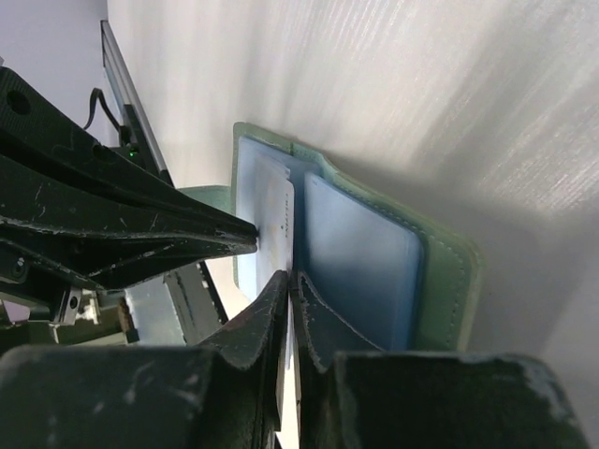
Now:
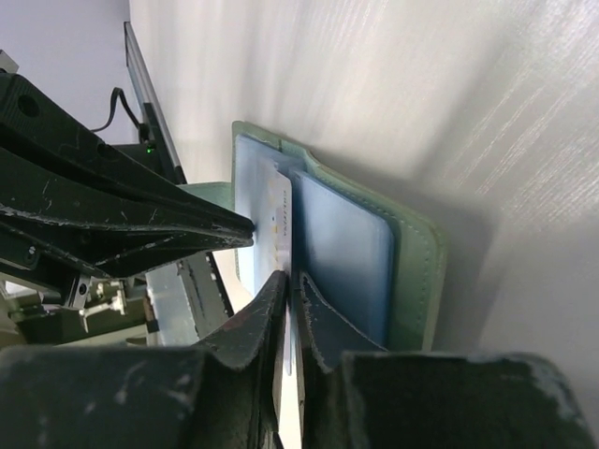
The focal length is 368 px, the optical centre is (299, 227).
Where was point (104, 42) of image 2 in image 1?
[80, 40]
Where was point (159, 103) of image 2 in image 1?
[142, 105]
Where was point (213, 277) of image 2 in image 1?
[205, 285]
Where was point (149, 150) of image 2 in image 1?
[131, 153]
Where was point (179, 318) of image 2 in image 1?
[164, 327]
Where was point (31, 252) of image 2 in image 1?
[20, 263]
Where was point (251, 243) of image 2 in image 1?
[254, 249]
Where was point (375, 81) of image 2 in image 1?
[403, 85]
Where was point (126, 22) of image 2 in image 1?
[103, 21]
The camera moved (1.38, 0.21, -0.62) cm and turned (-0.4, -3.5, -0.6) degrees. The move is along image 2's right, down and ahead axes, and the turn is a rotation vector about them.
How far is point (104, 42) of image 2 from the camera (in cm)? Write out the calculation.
Match in image 1: (80, 40)
Lens distortion: small
Corrected for the turn = (80, 40) rotated by (0.4, 3.5, 0.6) degrees = (111, 41)
Shift in x = 111 - 104 = 7 px, too small to triangulate
Depth ≈ 60.2 cm
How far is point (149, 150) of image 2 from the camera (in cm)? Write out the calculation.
Match in image 1: (131, 153)
Lens distortion: small
Corrected for the turn = (131, 153) rotated by (0.4, 3.5, 0.6) degrees = (158, 151)
Shift in x = 158 - 149 = 9 px, too small to triangulate
Depth ≈ 43.1 cm
